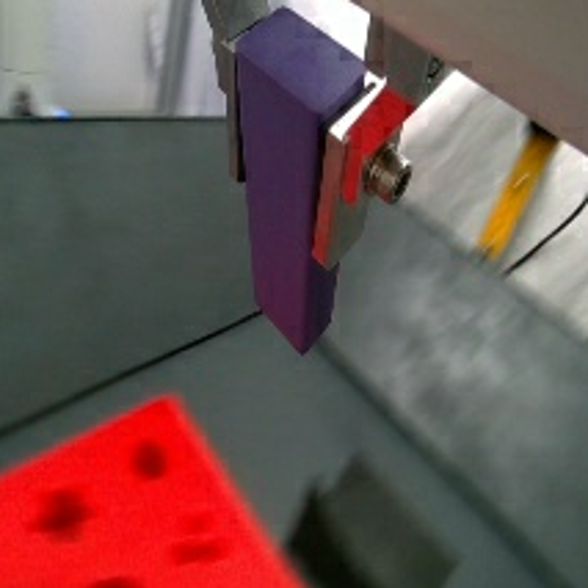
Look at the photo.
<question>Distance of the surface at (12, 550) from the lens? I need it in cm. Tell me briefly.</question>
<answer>26.6 cm from the camera.</answer>
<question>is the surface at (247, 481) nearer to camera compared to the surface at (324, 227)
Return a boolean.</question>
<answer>False</answer>
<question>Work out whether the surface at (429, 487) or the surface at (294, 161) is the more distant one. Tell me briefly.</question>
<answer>the surface at (429, 487)</answer>
